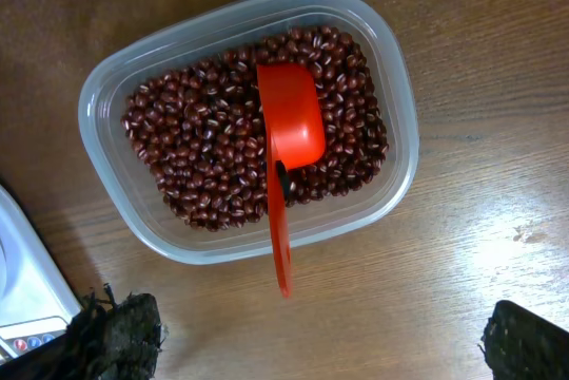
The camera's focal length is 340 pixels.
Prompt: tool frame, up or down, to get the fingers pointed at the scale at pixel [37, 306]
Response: down

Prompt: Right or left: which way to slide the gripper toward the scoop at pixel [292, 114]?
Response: left

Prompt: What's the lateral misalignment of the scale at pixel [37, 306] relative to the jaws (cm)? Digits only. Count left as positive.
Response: 24

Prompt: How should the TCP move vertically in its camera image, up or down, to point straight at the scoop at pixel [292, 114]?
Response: up

